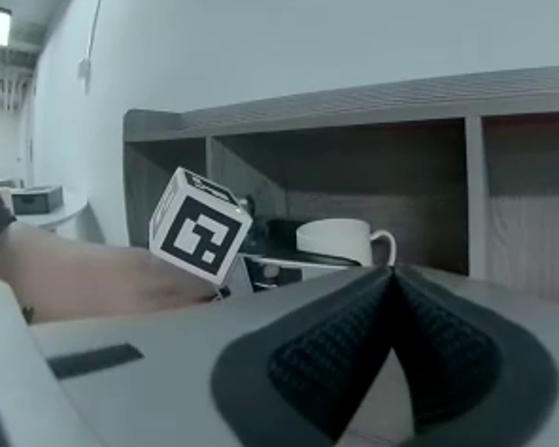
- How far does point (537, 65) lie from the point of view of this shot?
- 19.7 cm
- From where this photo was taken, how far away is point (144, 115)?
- 57.2 cm
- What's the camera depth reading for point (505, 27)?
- 20.7 cm
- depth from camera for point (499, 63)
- 22.7 cm
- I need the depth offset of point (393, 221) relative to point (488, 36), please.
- 14.8 cm
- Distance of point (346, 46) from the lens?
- 36.4 cm
